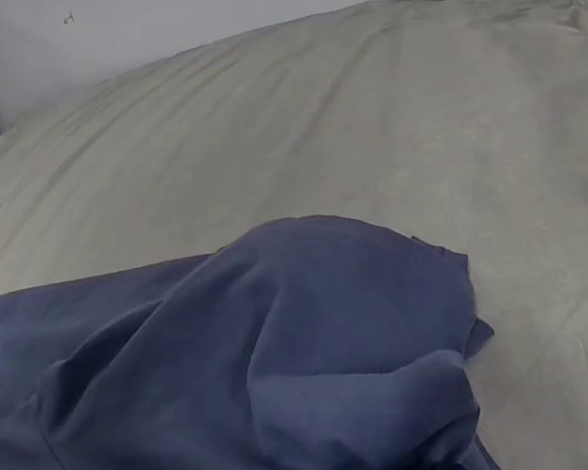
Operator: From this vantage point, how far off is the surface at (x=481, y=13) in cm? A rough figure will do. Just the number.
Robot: 63
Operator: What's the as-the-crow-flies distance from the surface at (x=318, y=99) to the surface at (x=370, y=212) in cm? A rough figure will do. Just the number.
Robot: 21
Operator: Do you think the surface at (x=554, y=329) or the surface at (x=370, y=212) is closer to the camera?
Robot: surface at (x=554, y=329)
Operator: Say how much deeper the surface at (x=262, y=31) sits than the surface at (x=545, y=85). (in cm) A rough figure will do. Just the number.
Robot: 61
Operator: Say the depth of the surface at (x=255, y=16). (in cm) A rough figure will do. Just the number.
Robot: 108
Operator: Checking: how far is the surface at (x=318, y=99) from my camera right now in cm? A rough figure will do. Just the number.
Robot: 42
